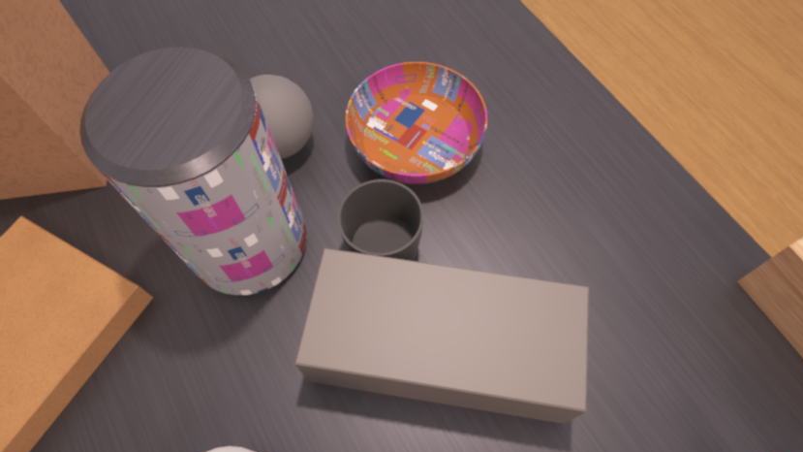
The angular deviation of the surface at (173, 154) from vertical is 90°.
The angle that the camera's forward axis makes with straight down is 27°.
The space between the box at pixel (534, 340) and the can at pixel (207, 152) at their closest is 0.020 m.
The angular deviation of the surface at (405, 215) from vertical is 6°.
